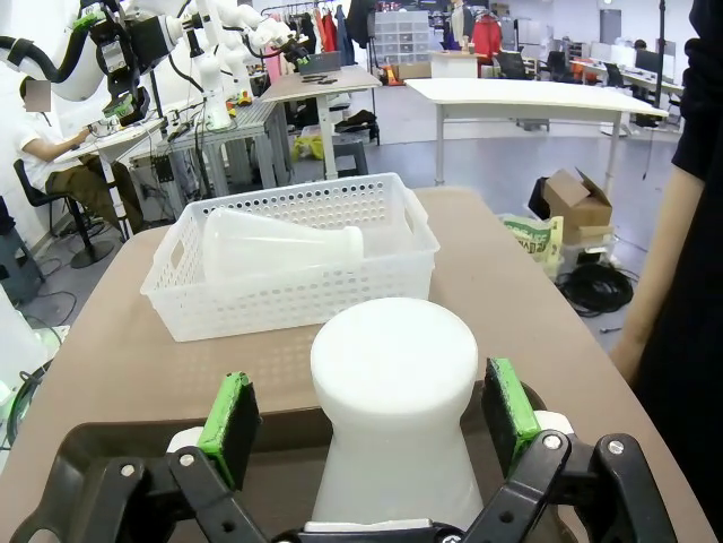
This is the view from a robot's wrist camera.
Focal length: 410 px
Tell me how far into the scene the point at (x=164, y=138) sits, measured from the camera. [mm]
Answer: approximately 2028 millimetres
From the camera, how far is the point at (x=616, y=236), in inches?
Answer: approximately 79 inches
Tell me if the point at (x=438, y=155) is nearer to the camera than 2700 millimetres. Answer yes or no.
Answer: yes
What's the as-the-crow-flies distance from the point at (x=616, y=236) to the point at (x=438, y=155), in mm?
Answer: approximately 1176 millimetres
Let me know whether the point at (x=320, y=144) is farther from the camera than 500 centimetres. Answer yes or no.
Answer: no
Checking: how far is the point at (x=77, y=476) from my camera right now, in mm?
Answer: approximately 254 millimetres
